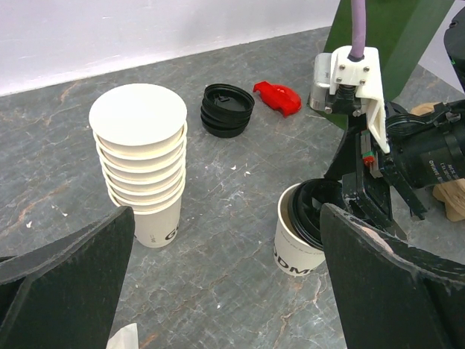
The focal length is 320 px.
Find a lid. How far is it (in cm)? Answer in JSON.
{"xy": [138, 112], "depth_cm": 30.1}
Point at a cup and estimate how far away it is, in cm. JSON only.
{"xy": [298, 257], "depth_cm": 37.3}
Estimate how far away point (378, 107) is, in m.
0.217
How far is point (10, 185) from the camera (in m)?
0.490
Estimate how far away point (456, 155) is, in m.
0.231
